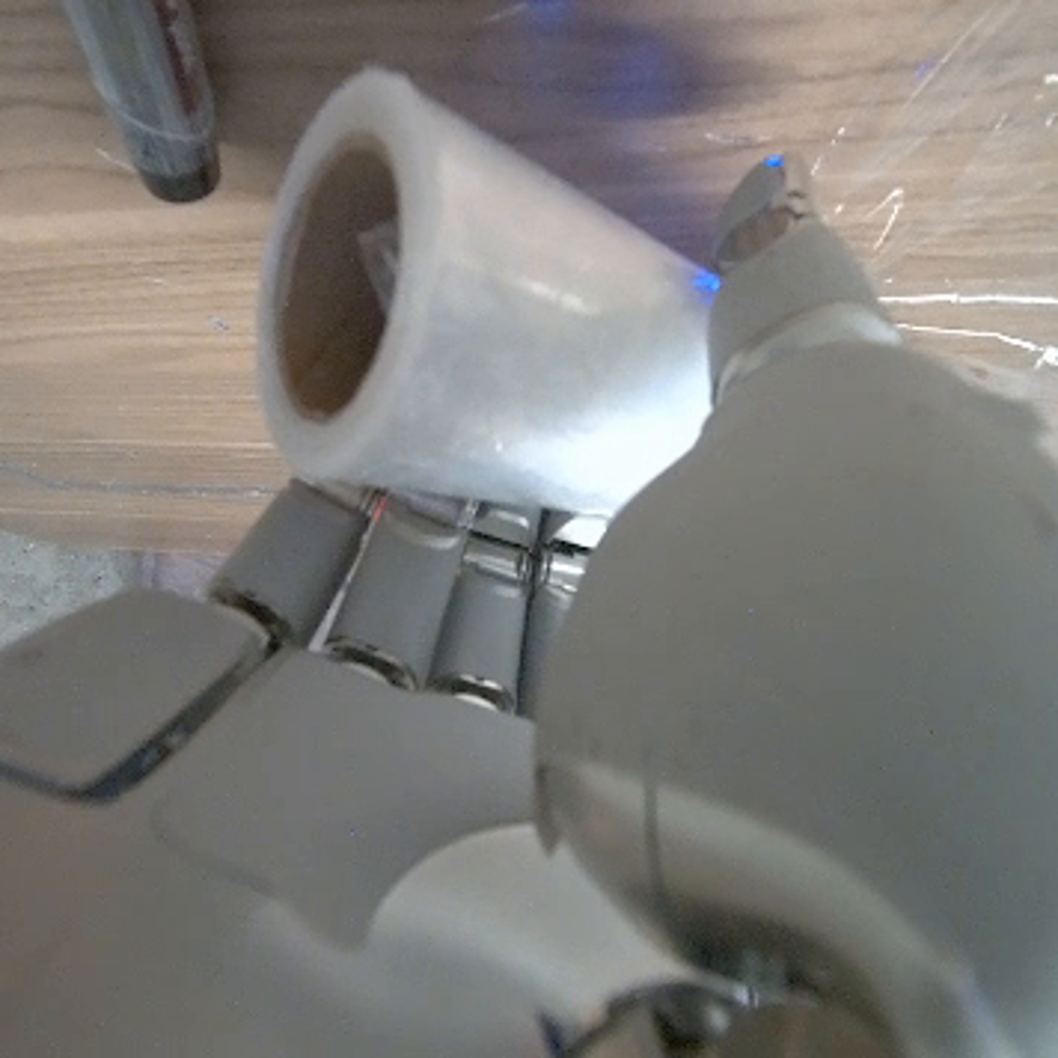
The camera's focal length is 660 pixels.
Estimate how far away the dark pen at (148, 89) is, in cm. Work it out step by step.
Actual size ≈ 2.0 cm
Endpoints: (101, 102), (207, 74)
Size in pixels = √((207 - 101)² + (102 - 74)²) = 110 px
Distance from the camera = focal length · actual size / size in pixels = 660 · 2.0 / 110 = 12.0 cm
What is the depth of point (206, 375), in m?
0.285
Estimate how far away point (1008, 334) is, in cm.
21.1
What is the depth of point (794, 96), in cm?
13.6
